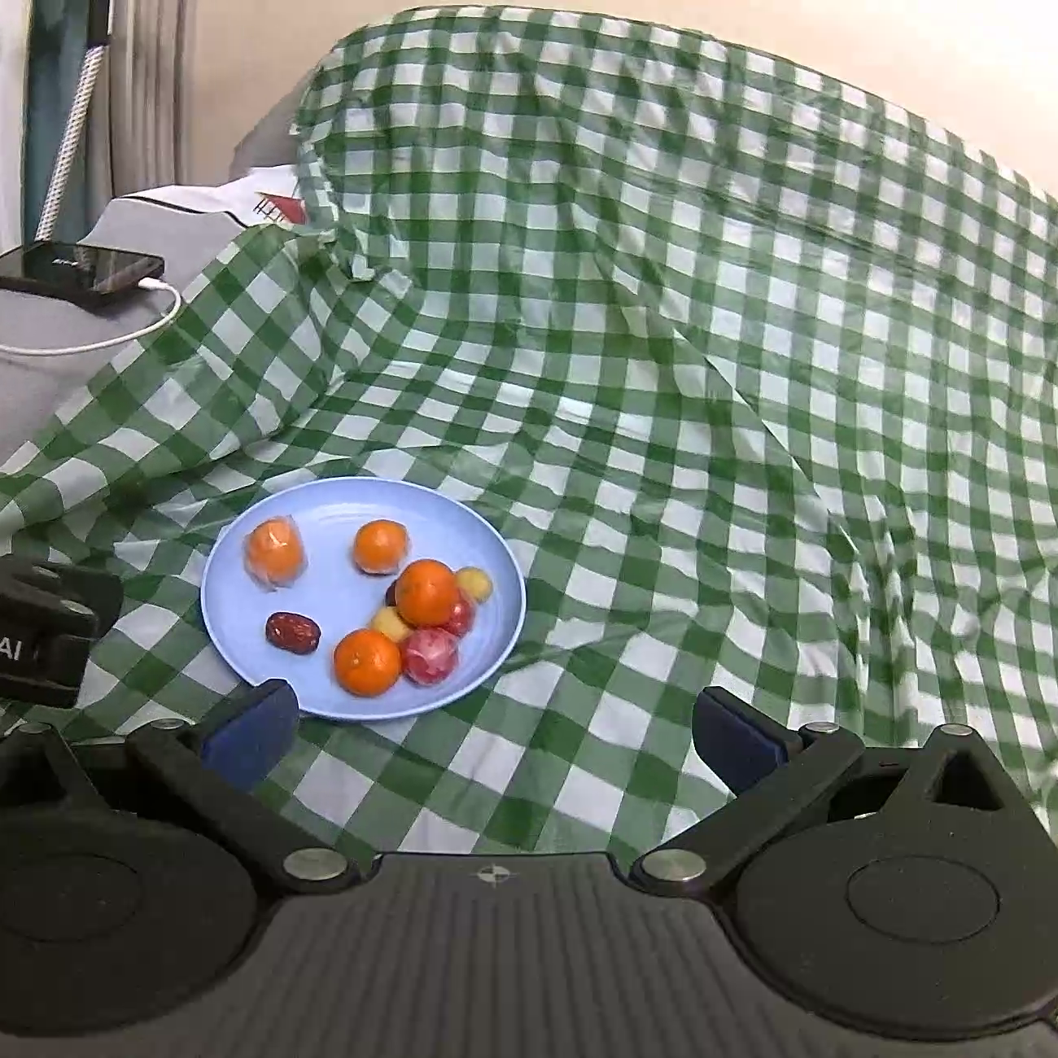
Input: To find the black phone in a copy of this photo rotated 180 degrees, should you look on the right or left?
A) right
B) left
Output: A
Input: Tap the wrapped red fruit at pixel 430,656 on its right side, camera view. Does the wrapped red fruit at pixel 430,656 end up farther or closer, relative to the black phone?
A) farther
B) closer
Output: B
